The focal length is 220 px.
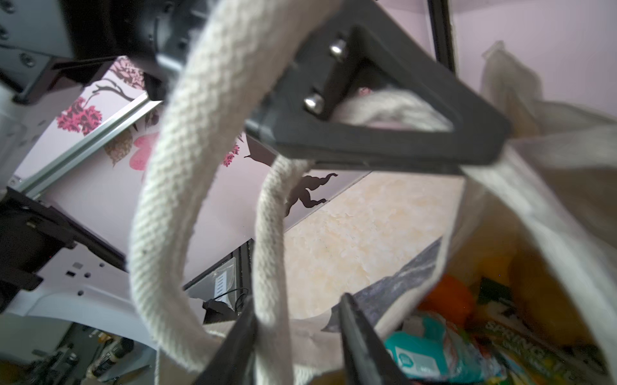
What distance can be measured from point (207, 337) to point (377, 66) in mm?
114

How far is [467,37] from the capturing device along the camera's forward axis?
0.528m

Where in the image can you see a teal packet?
(420, 346)

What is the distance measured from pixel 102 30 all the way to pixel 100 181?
0.516 meters

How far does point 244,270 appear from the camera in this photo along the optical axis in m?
0.586

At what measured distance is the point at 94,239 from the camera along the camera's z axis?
0.536 m

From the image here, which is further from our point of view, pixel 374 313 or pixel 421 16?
pixel 421 16

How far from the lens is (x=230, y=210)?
62.3 centimetres

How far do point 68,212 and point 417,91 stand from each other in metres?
0.734

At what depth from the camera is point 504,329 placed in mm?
219

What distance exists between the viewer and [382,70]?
83 millimetres

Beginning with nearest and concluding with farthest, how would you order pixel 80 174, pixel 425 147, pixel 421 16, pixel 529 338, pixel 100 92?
pixel 425 147
pixel 529 338
pixel 100 92
pixel 80 174
pixel 421 16

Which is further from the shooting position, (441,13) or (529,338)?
(441,13)

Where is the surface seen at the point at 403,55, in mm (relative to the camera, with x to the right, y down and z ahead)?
(37, -42, 76)

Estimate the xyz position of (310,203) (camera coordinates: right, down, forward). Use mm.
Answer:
(34, 60, 681)

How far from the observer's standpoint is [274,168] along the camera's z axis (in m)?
0.094

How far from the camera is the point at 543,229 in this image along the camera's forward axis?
6.6 centimetres

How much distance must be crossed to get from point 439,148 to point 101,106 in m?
0.606
